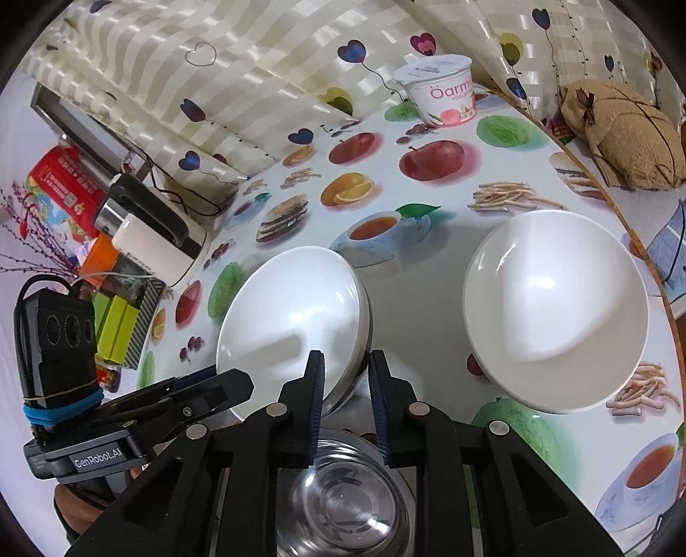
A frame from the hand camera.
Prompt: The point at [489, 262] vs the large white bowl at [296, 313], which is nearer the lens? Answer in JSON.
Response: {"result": "point at [489, 262]"}

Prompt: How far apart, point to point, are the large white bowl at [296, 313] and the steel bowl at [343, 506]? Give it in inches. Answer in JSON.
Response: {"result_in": 6.1}

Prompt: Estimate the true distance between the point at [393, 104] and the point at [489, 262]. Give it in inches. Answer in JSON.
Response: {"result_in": 16.9}

